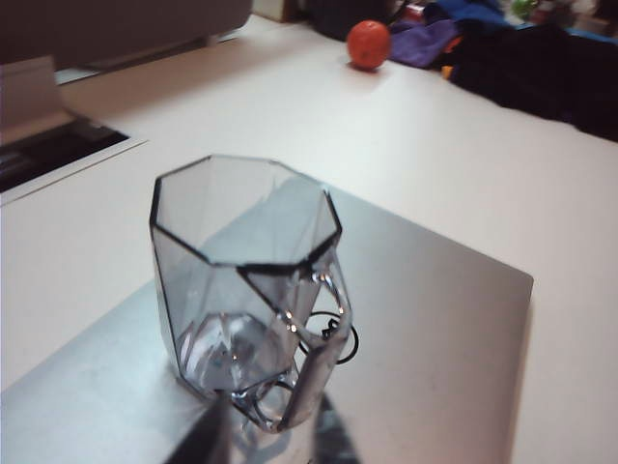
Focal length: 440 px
To pick up the orange ball, how wide is it across? (Unit: cm) Tell me briefly.
Answer:
About 7.5 cm across.
Find the depth of the orange ball. (Unit: cm) Tell me briefly.
Answer:
Close to 74.7 cm.
